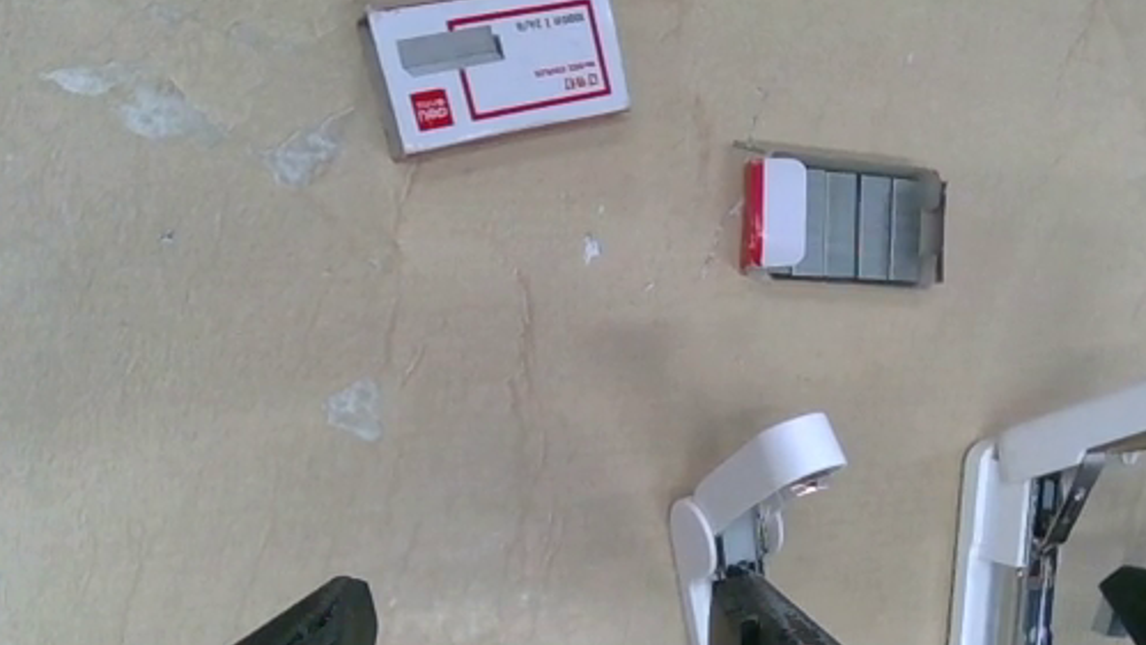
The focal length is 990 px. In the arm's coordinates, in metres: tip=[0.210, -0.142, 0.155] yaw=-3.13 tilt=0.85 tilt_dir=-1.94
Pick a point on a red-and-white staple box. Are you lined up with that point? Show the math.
Red-and-white staple box: pixel (499, 63)
Spot straight below the gripper: (372, 492)
Gap right in the picture ≈ 0.031 m
Gap up in the picture ≈ 0.119 m
Picture right, in the arm's axes = (cos(yaw), sin(yaw)) = (cos(-3.13), sin(-3.13)) = (-1.000, -0.012)
Picture up, in the arm's axes = (-sin(yaw), cos(yaw)) = (0.012, -1.000)
Move = gap right * picture right + gap up * picture up = 0.031 * (-1.000, -0.012) + 0.119 * (0.012, -1.000) = (-0.030, -0.119) m
Goal = tip + move = (0.210, -0.142) + (-0.030, -0.119) = (0.180, -0.261) m
Length of the move = sqrt((-0.030)^2 + (-0.119)^2) = 0.123 m
Lined up (within 0.02 m)? 0.123 >= 0.02, so no
